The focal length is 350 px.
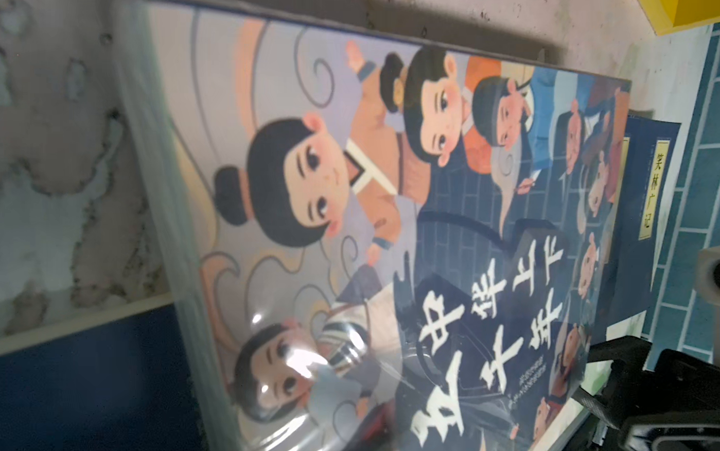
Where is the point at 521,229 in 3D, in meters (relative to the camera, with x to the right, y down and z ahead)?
(0.064, 0.003, 0.142)

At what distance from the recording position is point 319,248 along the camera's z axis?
8.0 cm

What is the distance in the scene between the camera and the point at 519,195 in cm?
13.7

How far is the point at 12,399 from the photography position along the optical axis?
0.061m

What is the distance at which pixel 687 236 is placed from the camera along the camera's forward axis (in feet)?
2.027

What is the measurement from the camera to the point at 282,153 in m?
0.071

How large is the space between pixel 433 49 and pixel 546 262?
0.109 m

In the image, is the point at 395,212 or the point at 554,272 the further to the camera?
the point at 554,272

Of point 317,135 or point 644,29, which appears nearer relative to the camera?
point 317,135

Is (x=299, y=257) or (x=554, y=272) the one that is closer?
(x=299, y=257)

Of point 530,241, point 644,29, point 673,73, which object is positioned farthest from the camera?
point 673,73

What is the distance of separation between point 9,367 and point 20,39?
5.7 centimetres

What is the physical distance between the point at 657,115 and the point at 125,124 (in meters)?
0.503

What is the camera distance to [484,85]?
0.116 metres

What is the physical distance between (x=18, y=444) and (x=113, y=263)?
0.038m

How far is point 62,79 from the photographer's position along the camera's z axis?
7.0cm

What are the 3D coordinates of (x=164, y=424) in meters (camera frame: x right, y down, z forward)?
(-0.050, 0.047, 0.080)

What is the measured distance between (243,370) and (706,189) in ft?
2.620

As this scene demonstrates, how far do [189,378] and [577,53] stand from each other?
269mm

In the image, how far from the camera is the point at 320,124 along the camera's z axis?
76mm

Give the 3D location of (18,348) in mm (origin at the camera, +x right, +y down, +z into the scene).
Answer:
(-69, 23, 64)

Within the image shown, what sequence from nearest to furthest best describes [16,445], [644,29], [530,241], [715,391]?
[16,445] < [530,241] < [715,391] < [644,29]

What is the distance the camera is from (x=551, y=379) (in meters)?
0.181
